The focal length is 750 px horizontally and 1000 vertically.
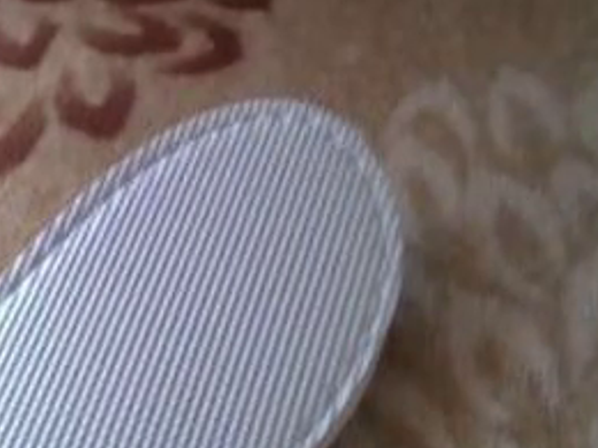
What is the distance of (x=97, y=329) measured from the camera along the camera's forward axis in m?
0.263

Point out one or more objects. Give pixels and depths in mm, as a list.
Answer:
- pale-blue slipper (81,419): 243 mm

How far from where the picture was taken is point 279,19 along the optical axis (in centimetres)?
44.4

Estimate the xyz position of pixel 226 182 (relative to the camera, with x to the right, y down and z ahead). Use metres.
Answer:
(-0.030, -0.012, 0.298)

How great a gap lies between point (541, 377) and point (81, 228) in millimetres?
175

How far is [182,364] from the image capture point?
0.845 ft

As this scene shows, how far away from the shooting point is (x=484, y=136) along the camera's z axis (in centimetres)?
35.8

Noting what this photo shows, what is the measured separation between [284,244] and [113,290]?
0.065 metres

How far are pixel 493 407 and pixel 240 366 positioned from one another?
0.087 m

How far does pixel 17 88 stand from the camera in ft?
1.402

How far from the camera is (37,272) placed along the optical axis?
279 mm

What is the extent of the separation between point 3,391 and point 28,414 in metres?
0.012

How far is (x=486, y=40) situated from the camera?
41.0 centimetres

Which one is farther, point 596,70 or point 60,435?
point 596,70

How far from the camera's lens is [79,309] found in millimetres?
267

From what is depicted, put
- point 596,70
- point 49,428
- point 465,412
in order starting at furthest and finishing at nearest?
point 596,70 → point 465,412 → point 49,428

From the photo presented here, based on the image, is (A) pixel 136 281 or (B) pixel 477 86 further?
(B) pixel 477 86

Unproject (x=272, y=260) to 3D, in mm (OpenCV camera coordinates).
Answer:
(-11, 10, 279)
